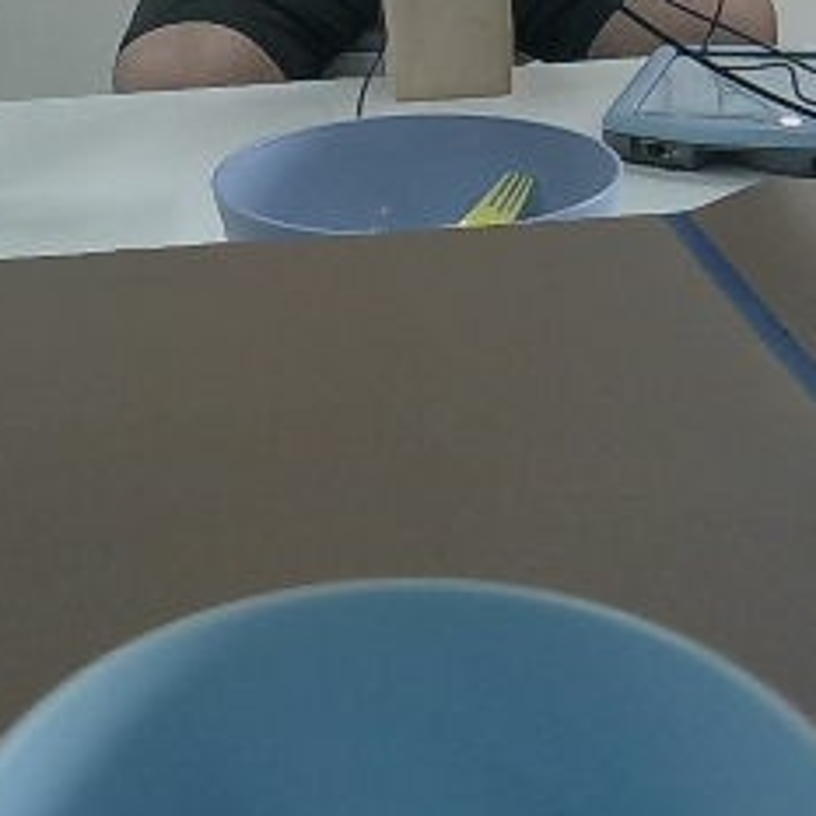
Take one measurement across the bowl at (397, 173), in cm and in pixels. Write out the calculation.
Actual size ~ 19.6 cm
Edge pixels: (214, 185), (615, 156)
Size in pixels = sqrt((615 - 214)**2 + (185 - 156)**2) = 402 px
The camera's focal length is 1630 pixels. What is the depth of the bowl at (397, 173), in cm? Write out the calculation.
Depth = focal length * actual size / size in pixels = 1630 * 19.6 / 402 = 79.5 cm
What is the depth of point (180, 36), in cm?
139.4
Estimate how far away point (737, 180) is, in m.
1.022
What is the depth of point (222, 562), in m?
0.444
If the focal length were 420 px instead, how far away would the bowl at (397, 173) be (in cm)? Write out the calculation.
Depth = focal length * actual size / size in pixels = 420 * 19.6 / 402 = 20.5 cm
